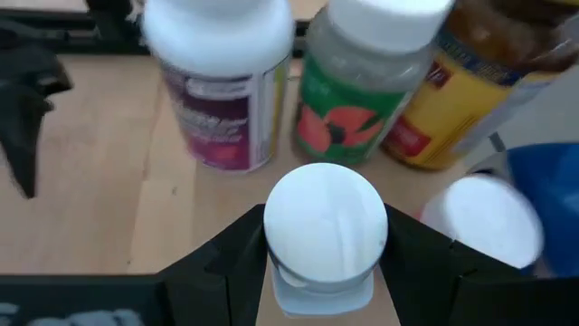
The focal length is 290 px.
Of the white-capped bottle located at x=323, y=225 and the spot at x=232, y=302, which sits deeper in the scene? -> white-capped bottle located at x=323, y=225
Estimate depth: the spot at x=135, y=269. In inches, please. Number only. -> 11.4
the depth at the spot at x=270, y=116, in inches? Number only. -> 6.0
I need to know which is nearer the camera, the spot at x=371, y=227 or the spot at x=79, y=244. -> spot at x=371, y=227
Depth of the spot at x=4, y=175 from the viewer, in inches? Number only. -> 12.6
